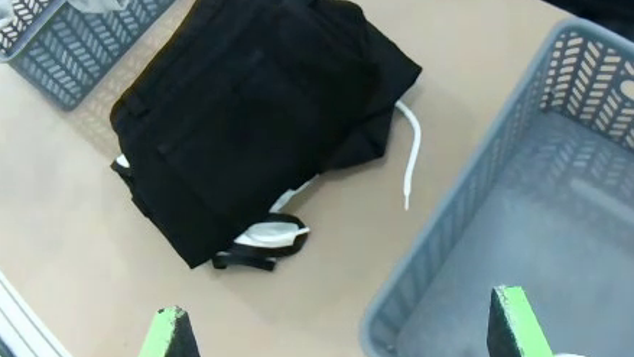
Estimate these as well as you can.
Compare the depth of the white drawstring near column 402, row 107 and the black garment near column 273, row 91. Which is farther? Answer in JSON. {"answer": "white drawstring"}
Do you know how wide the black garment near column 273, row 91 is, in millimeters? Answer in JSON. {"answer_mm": 259}
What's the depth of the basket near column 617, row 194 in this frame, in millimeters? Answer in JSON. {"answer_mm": 449}
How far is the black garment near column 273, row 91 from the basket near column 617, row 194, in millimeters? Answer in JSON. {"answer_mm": 323}
